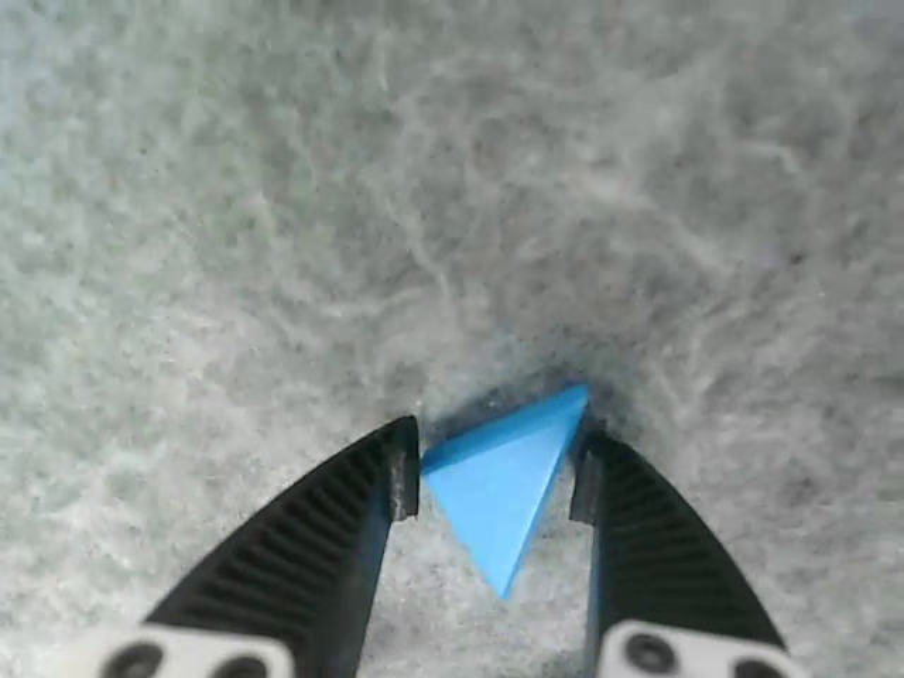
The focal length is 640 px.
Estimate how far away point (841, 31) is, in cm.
8.8
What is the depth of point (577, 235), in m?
0.105
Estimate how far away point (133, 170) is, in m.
0.112
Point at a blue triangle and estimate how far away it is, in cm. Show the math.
Location: (503, 488)
Endpoints: (435, 446), (547, 494)
Size in pixels = √((547 − 435)² + (494 − 446)²) = 122 px
True size ≈ 2.2 cm
Distance from the camera = focal length × true size ÷ size in pixels = 640 × 2.2 ÷ 122 = 11.5 cm
